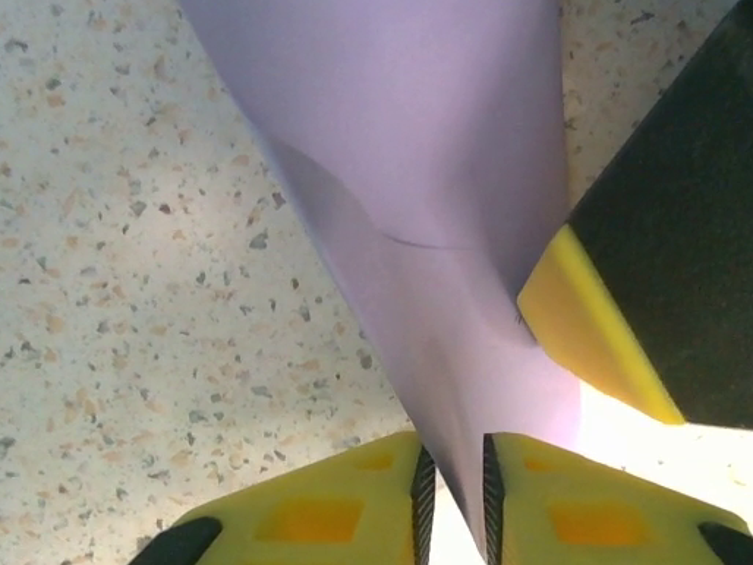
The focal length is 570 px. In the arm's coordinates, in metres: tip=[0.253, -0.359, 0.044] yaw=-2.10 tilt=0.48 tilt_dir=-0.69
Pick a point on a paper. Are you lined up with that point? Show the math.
Paper: at (378, 32)
Spot straight below the gripper: (448, 407)
Offset right in the picture ≈ -0.015 m
Offset up in the picture ≈ 0.081 m
Picture right, in the arm's axes = (cos(yaw), sin(yaw)) = (cos(-2.10), sin(-2.10)) = (-0.505, -0.863)
Picture up, in the arm's axes = (-sin(yaw), cos(yaw)) = (0.863, -0.505)
Move = offset right × picture right + offset up × picture up = -0.015 × (-0.505, -0.863) + 0.081 × (0.863, -0.505) = (0.077, -0.028) m
Goal = tip + move = (0.253, -0.359) + (0.077, -0.028) = (0.330, -0.387) m
Length of the move = √(0.077² + (-0.028)²) = 0.082 m
Lined up (within 0.02 m)? 0.082 ≥ 0.02, so no
